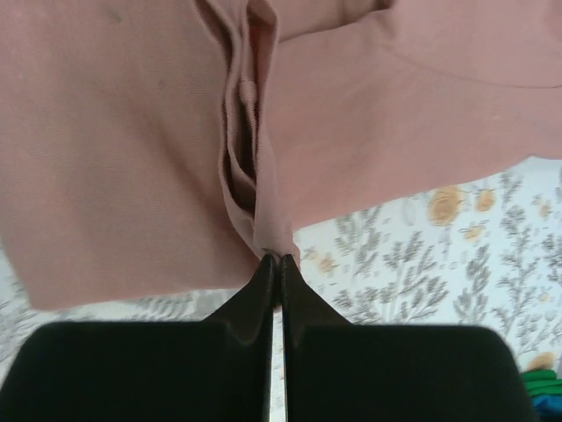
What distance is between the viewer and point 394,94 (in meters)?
0.202

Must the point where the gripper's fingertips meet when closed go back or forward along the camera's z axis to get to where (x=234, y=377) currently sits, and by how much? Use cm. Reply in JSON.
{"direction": "back", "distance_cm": 10.6}

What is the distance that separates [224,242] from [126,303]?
7.5 centimetres

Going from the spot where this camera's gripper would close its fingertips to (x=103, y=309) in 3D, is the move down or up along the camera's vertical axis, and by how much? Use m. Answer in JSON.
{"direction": "down", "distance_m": 0.038}

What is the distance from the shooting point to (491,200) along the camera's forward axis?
0.878ft

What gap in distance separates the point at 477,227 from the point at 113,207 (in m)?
0.262

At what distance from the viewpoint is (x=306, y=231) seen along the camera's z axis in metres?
0.229

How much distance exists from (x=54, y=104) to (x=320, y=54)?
135 mm

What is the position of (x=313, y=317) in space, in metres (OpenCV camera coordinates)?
(0.007, 0.024, 0.080)

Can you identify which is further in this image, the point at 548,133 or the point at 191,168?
the point at 548,133

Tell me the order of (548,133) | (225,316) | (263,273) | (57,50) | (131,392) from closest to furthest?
(131,392)
(225,316)
(263,273)
(57,50)
(548,133)

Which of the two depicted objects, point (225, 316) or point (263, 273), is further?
point (263, 273)

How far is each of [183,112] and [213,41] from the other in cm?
3.7

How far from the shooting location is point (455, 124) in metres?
0.222

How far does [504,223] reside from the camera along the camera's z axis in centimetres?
28.1

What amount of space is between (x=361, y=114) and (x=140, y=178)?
0.129 m

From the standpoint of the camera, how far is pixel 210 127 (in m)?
0.176

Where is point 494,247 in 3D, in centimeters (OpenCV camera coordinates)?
(17.9, 2.7, 28.7)

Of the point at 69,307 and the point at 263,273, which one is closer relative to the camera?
the point at 263,273

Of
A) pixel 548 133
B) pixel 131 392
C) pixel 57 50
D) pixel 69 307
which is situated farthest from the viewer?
pixel 548 133

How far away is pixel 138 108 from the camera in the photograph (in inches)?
6.71

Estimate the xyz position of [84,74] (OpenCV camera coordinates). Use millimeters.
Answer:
(-93, -66, 162)

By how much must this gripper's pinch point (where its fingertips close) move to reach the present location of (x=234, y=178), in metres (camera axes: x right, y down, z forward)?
(-0.022, -0.037, 0.025)

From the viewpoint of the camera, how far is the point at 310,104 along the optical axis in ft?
0.633

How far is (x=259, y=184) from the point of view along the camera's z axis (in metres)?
0.166

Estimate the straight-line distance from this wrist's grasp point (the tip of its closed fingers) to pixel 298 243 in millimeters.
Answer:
83

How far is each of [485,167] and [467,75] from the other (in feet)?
0.214
